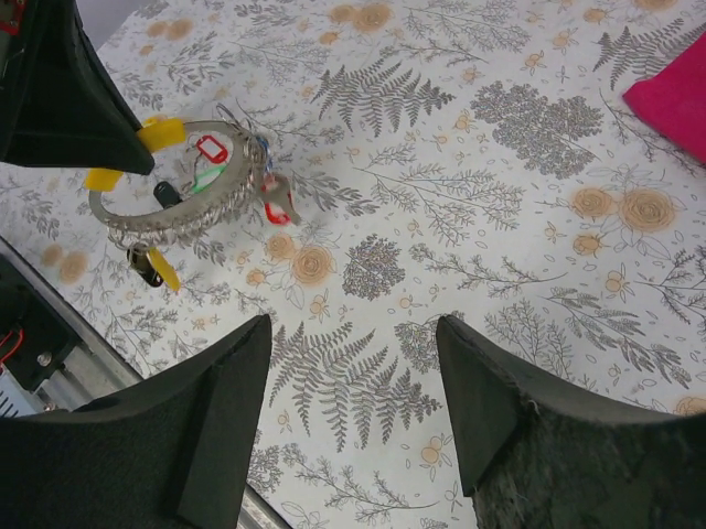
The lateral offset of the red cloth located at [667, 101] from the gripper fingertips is 0.263 meters right.
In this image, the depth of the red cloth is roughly 0.361 meters.
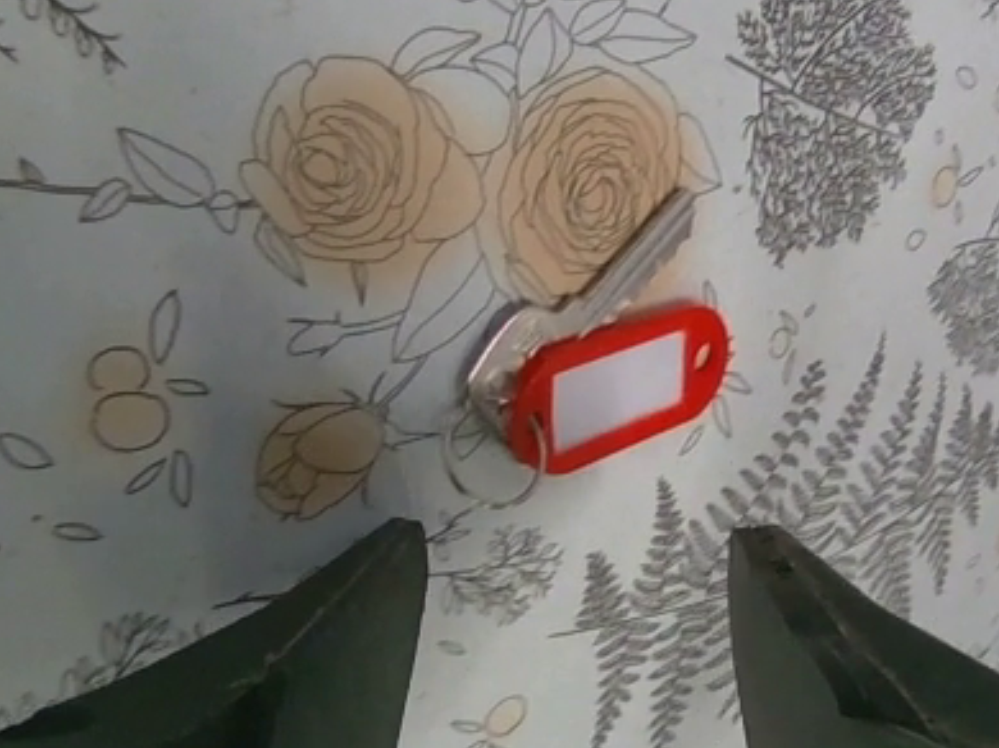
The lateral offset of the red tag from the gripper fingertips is 0.004 meters right.
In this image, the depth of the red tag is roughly 0.164 meters.
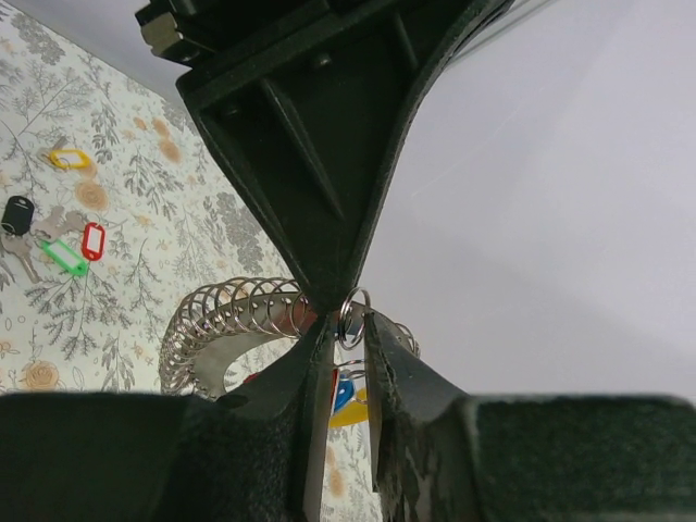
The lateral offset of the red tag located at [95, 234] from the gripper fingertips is 0.290 meters left.
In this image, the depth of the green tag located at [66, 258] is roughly 0.436 meters.
